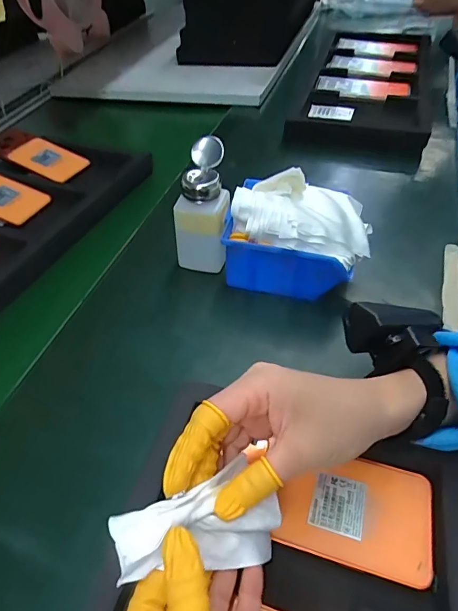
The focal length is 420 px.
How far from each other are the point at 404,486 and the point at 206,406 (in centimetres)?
16.5

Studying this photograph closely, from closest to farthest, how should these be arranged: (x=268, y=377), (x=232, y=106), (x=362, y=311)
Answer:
(x=268, y=377) → (x=362, y=311) → (x=232, y=106)

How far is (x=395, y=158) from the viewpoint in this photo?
2.070ft

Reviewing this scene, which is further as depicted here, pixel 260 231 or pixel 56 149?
pixel 56 149

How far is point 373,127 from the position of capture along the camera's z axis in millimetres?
655

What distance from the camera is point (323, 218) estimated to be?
41.9 centimetres

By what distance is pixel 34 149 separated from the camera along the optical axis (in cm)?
63.2

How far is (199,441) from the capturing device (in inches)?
8.82

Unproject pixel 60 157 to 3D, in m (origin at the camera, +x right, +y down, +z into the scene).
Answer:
(-0.257, -0.222, 0.642)

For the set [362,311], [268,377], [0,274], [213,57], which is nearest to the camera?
[268,377]

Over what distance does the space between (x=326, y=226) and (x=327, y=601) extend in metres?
0.30

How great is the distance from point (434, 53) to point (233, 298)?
0.68 m

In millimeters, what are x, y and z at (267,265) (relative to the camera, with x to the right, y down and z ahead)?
(38, -39, 427)

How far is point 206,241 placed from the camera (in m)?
0.45

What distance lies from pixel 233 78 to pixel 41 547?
0.83 m

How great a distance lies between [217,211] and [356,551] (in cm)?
31.7

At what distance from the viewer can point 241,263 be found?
0.43 m

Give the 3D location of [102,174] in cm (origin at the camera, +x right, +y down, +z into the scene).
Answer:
(-17.6, -17.9, 58.5)

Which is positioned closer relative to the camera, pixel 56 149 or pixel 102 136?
pixel 56 149

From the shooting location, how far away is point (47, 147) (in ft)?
2.09

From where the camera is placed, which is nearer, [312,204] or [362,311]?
[362,311]

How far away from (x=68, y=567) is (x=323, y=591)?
0.17 metres

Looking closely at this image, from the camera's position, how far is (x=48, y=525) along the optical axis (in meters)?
0.29
